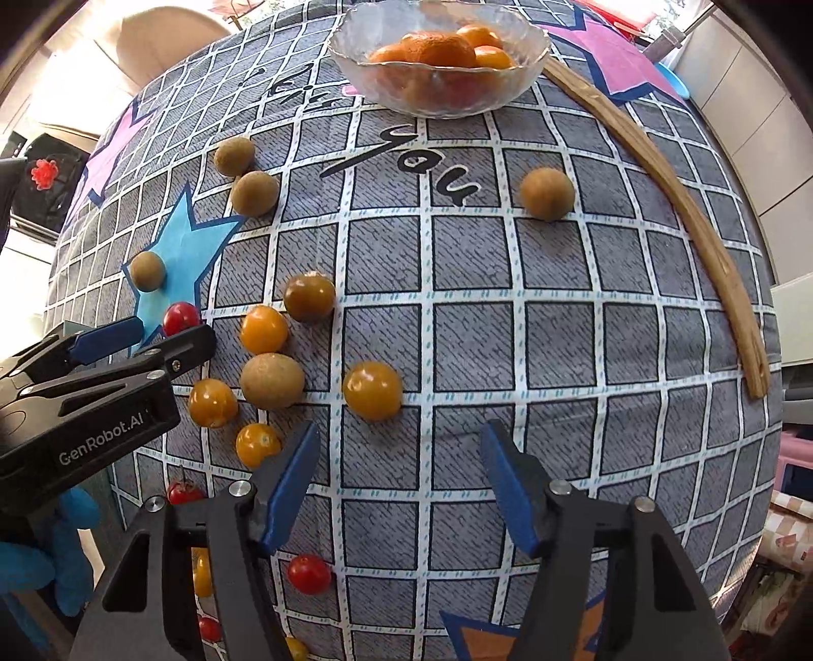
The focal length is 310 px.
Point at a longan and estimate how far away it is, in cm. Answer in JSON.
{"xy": [272, 382], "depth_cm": 11.9}
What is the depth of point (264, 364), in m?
0.120
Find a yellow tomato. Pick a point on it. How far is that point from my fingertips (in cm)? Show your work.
Where the fingertips would meet: pixel (401, 432), depth ~ 12.9 cm
Yellow tomato: pixel (372, 390), depth ~ 11.7 cm
Forward = object depth - fingertip depth = 11.7 - 12.9 = -1.2 cm
Right of the fingertips ~ -1.1 cm
Down from the fingertips ~ -2.0 cm
Total distance = sqrt(forward**2 + right**2 + down**2) = sqrt((-1.2)**2 + (-1.1)**2 + (-2.0)**2) = 2.6 cm
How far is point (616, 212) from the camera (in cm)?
12.5
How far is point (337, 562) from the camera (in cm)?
12.4
